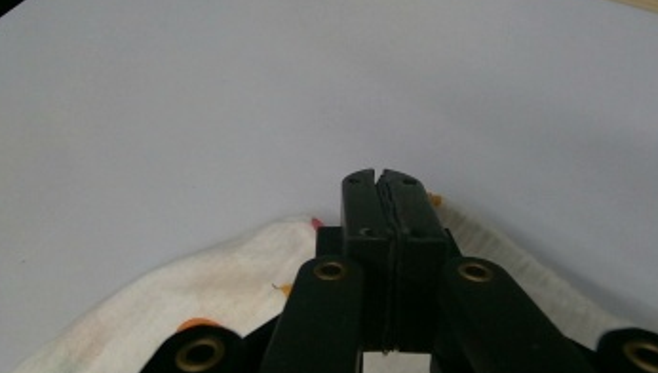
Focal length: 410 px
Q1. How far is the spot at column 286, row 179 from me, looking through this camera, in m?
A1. roughly 0.170 meters

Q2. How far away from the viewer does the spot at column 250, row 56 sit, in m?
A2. roughly 0.212 meters

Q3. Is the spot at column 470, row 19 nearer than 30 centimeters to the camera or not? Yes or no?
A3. yes

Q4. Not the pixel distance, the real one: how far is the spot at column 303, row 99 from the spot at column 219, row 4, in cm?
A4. roughly 10.0 centimeters

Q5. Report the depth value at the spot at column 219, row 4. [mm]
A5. roughly 240 millimeters

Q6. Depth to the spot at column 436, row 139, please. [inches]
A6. roughly 6.3 inches

